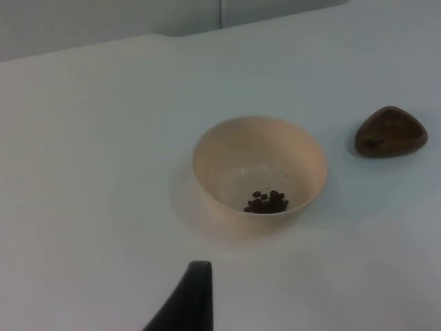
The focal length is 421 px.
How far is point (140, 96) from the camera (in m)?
0.626
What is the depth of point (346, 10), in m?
0.809
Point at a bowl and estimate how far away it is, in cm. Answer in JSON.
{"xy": [227, 159], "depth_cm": 50.7}
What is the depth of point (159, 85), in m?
0.645
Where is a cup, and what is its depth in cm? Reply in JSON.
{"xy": [391, 131], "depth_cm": 56.2}
